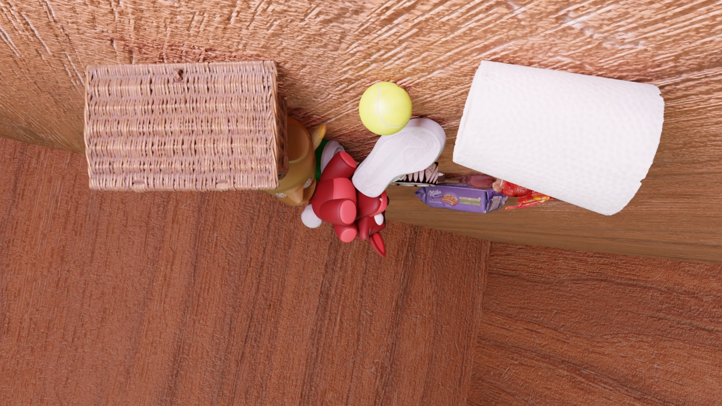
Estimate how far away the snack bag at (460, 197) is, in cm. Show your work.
Edges: (415, 191), (505, 203)
True size ≈ 21.4 cm
Size in the image = √((505 - 415)² + (203 - 191)²) = 91 px
Focal length ≈ 520 px
Depth = focal length · true size / size in the image = 520 · 21.4 / 91 = 122.3 cm
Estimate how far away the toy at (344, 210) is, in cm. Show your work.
Edges: (344, 151), (344, 242)
True size ≈ 17.9 cm
Size in the image = 242 - 151 = 91 px
Depth = focal length · true size / size in the image = 520 · 17.9 / 91 = 102.3 cm
